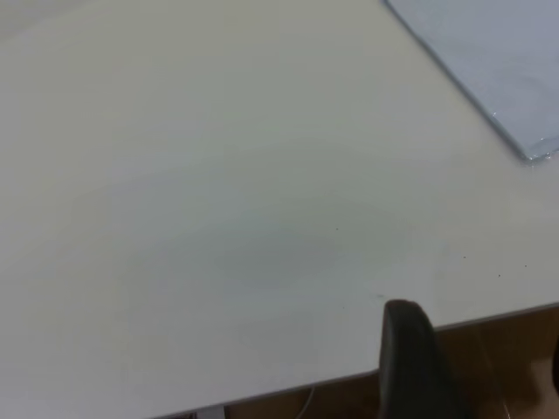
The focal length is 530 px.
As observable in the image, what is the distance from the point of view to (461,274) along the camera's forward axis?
47.9 cm

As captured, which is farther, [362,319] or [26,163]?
[26,163]

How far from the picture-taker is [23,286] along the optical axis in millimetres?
503

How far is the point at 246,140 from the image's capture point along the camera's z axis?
0.557 metres

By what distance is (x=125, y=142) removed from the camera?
22.26 inches

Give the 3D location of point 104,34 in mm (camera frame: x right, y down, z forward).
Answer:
(-212, -213, 633)

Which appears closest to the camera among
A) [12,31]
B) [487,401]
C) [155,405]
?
[155,405]

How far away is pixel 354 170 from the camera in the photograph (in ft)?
1.748

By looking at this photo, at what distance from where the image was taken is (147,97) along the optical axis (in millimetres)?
590

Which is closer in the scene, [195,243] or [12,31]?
[195,243]

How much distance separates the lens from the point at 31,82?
61.0 cm

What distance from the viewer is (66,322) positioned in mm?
484

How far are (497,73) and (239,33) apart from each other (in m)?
0.287

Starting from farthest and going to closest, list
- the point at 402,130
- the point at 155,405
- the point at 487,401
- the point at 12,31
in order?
the point at 487,401 > the point at 12,31 > the point at 402,130 > the point at 155,405

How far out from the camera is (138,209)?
1.738 ft

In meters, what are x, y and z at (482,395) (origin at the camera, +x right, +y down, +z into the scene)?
(0.437, 0.400, 1.198)

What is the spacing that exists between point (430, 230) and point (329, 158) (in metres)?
0.123

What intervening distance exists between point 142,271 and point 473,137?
0.349m

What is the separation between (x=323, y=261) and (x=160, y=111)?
247 mm

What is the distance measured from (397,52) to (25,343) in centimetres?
47.3

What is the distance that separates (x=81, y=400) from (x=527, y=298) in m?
0.389

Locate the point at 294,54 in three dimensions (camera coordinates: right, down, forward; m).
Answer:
(0.010, -0.181, 0.601)
